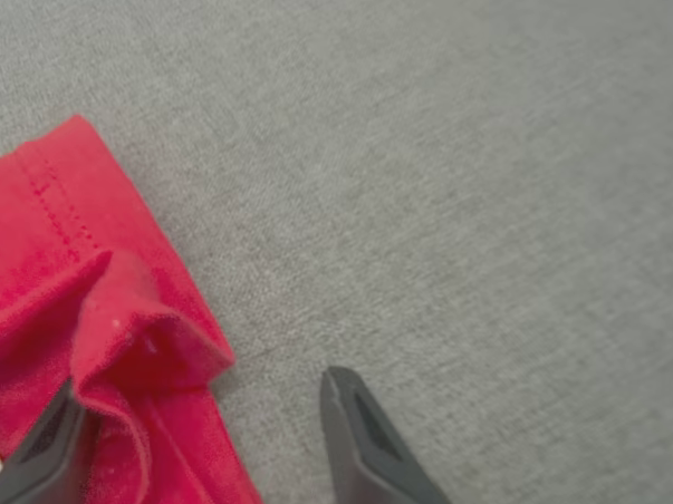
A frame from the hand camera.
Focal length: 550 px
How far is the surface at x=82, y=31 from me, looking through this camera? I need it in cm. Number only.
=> 16.5
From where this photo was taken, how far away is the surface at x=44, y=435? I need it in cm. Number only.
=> 7.5
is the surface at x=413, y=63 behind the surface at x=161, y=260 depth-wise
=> Yes
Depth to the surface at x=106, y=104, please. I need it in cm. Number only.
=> 14.0
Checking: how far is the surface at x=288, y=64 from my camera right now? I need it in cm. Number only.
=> 14.2
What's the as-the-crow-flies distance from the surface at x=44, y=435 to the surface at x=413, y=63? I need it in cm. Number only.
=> 11.1
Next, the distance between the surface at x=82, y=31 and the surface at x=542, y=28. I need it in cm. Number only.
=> 12.3
